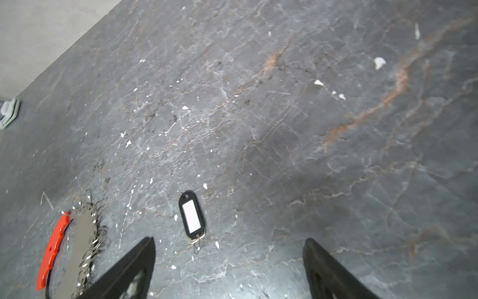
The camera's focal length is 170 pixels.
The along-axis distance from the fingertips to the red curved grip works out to 128 mm.
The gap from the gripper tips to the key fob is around 100 mm.
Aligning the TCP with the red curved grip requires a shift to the left.
